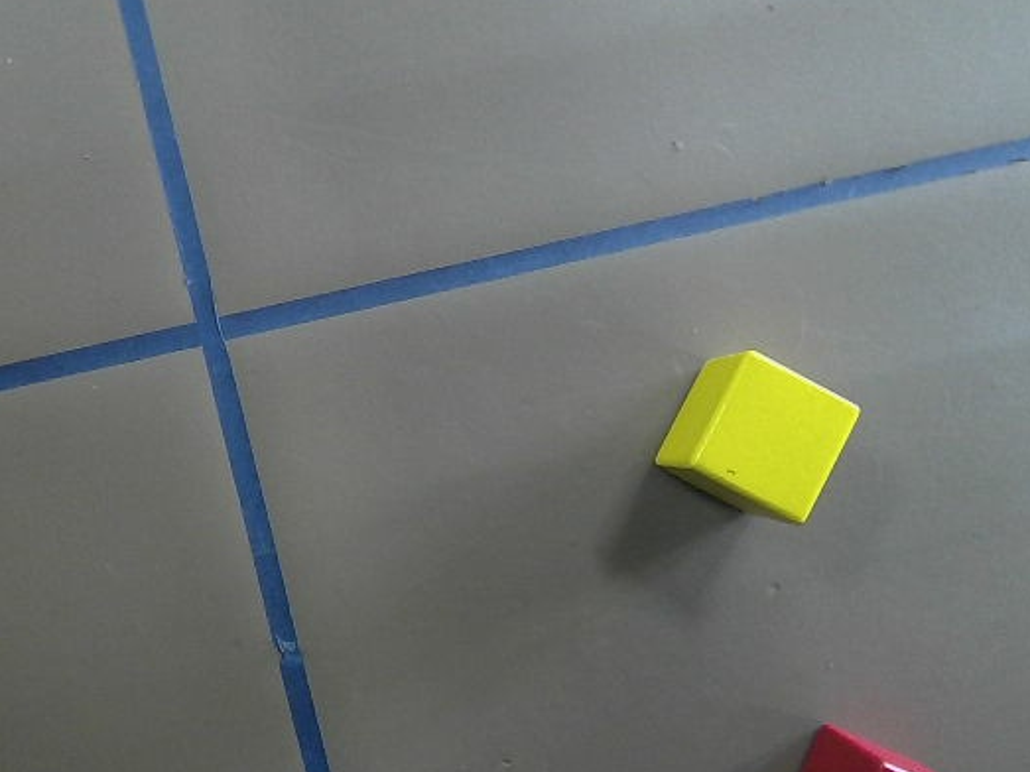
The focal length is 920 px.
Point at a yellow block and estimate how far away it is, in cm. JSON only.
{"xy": [757, 438], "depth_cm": 33.9}
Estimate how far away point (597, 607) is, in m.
0.385
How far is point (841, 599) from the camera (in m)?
0.393
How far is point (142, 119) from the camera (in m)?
0.367
